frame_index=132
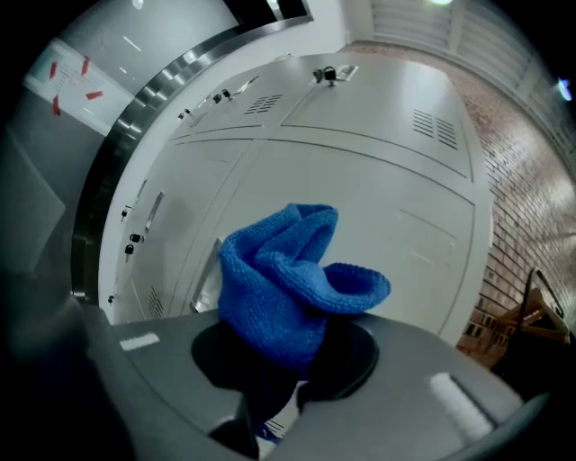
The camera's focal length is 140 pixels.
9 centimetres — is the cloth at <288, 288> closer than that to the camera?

yes

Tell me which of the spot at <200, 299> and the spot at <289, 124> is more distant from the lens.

spot at <289, 124>

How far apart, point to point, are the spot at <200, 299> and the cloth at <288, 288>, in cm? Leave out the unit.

14.3

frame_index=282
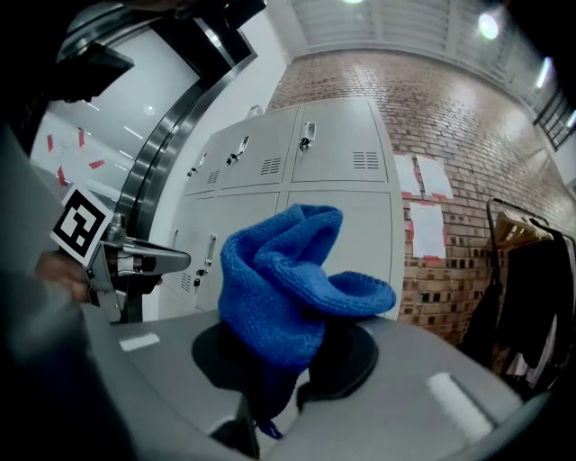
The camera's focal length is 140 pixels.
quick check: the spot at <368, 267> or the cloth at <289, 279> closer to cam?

cloth at <289, 279>

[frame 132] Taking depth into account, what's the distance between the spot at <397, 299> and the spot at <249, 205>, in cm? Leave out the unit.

16.4

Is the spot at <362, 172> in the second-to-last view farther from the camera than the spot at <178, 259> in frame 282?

no

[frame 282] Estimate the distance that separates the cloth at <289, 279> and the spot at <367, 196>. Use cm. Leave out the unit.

31.6

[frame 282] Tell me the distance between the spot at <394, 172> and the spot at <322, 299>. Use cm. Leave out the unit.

38.4

